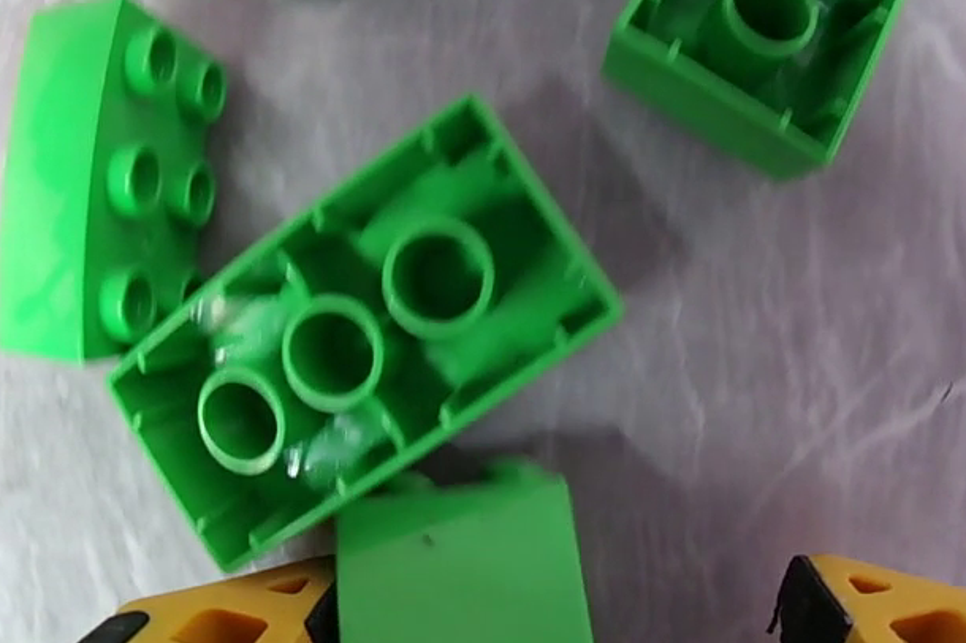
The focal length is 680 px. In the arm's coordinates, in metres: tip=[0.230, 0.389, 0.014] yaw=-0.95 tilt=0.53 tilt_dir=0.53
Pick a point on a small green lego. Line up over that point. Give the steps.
Small green lego: pixel (461, 593)
Going straight down, the gripper lands at: (586, 593)
Error right in the picture ≈ -0.016 m
Error up in the picture ≈ 0.008 m
Picture right, in the arm's axes = (cos(yaw), sin(yaw)) = (cos(-0.95), sin(-0.95)) = (0.582, -0.813)
Picture up, in the arm's axes = (-sin(yaw), cos(yaw)) = (0.813, 0.582)
Move = error right · picture right + error up · picture up = -0.016 · (0.582, -0.813) + 0.008 · (0.813, 0.582) = (-0.003, 0.018) m
New position = tip + move = (0.230, 0.389) + (-0.003, 0.018) = (0.227, 0.407) m
Length of the move = √((-0.003)² + 0.018²) = 0.018 m
Lined up before moving (within 0.02 m)? 0.018 < 0.02, so yes
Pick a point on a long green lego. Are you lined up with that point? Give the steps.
Long green lego: pixel (358, 331)
Going straight down, the gripper lands at: (586, 593)
Error right in the picture ≈ -0.030 m
Error up in the picture ≈ 0.040 m
Picture right, in the arm's axes = (cos(yaw), sin(yaw)) = (cos(-0.95), sin(-0.95)) = (0.582, -0.813)
Picture up, in the arm's axes = (-sin(yaw), cos(yaw)) = (0.813, 0.582)
Move = error right · picture right + error up · picture up = -0.030 · (0.582, -0.813) + 0.040 · (0.813, 0.582) = (0.015, 0.048) m
New position = tip + move = (0.230, 0.389) + (0.015, 0.048) = (0.245, 0.437) m
Length of the move = √(0.015² + 0.048²) = 0.050 m
Lined up (within 0.02 m)? 0.050 ≥ 0.02, so no
